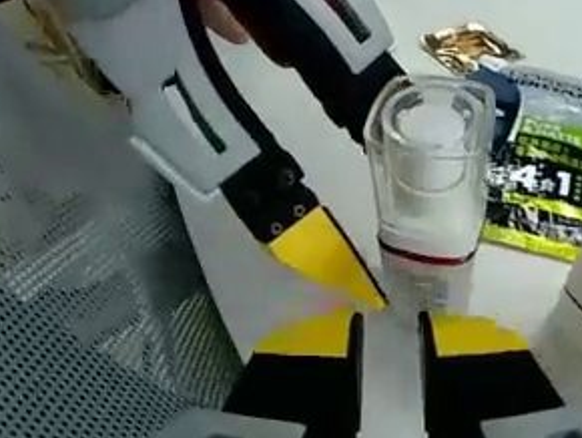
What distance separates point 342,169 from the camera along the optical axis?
0.811ft

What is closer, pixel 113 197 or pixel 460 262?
pixel 460 262

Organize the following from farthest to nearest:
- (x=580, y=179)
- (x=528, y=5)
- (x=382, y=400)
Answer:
(x=528, y=5) > (x=580, y=179) > (x=382, y=400)

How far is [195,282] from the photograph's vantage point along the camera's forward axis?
0.766ft

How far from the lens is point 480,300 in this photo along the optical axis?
7.00 inches

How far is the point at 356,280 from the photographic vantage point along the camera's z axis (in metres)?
0.134

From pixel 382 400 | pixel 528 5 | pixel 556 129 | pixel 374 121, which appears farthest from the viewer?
pixel 528 5

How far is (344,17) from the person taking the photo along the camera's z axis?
125mm

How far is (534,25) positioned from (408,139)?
0.311 metres

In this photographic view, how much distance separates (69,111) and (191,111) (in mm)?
168

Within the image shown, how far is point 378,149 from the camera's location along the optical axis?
97 millimetres

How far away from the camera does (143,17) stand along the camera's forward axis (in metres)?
0.105

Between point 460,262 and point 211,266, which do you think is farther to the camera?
point 211,266

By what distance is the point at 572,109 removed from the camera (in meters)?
0.223

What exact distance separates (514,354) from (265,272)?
15.1cm

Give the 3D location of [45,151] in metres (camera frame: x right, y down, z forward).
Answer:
(-0.143, -0.028, 0.211)

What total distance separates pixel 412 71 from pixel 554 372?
23.0 cm

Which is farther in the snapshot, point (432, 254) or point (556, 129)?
point (556, 129)

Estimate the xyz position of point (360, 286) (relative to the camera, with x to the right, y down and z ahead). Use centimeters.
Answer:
(2.1, 2.2, 13.5)

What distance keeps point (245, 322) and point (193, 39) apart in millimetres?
135

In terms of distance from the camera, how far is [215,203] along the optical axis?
25.5 cm

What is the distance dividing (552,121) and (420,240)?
181 mm

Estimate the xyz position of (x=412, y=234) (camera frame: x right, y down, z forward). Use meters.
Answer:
(0.031, 0.004, 0.108)
